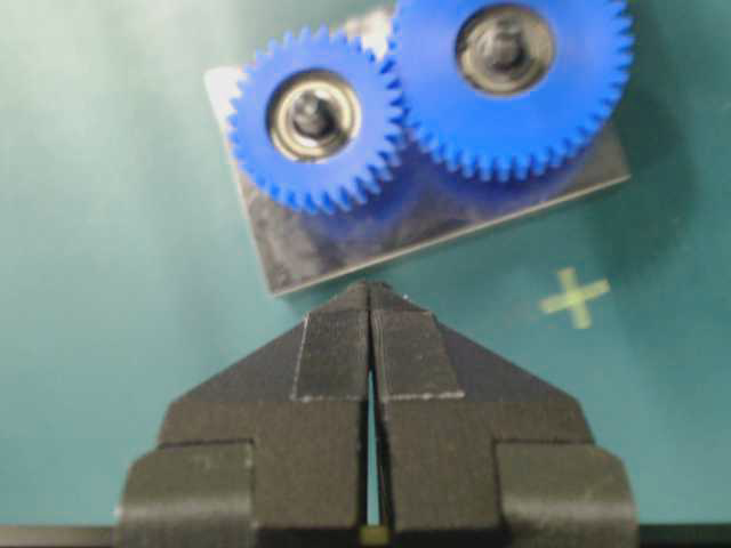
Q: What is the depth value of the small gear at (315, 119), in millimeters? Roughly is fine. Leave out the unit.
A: 252
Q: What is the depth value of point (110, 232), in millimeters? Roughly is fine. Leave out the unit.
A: 338
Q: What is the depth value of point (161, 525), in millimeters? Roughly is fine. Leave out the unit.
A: 77
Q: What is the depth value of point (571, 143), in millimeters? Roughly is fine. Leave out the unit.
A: 245
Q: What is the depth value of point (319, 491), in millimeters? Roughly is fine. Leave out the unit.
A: 80
